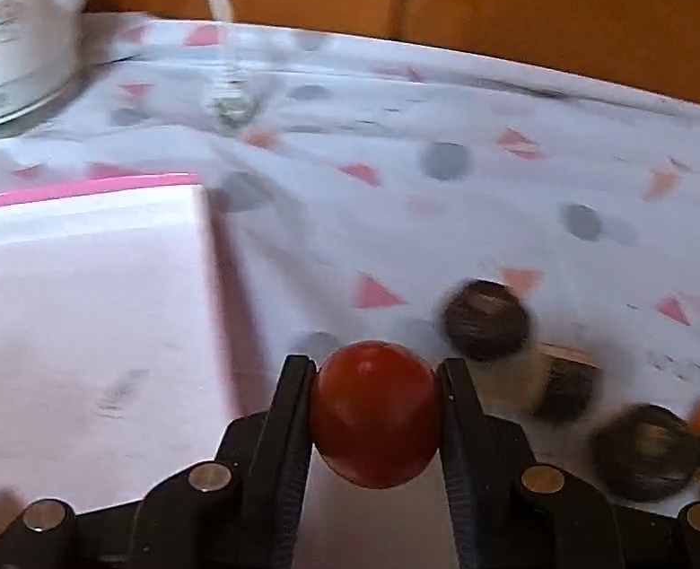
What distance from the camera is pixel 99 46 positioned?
1.393ft

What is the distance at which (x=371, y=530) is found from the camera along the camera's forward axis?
0.186 m

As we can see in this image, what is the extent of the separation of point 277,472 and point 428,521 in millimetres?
128

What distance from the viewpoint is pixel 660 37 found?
1.410 feet

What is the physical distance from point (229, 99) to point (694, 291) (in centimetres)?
34.3

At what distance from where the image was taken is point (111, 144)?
31.5 centimetres

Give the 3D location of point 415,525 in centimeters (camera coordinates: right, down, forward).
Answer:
(2.3, 8.9, 18.9)

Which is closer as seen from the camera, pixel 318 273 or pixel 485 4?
pixel 318 273

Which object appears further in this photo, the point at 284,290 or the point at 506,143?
the point at 506,143

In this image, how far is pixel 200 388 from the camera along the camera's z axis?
0.725ft

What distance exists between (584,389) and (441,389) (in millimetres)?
131

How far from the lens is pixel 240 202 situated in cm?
29.3

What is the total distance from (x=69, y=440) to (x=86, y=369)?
3.6cm

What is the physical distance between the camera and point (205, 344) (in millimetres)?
237

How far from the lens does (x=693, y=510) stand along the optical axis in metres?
0.067

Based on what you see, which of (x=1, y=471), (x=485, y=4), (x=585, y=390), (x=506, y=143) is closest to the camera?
(x=1, y=471)

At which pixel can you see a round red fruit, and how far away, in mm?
[375, 425], 102 mm

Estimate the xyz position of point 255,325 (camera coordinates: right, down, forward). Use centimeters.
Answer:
(-4.3, 1.9, 24.6)
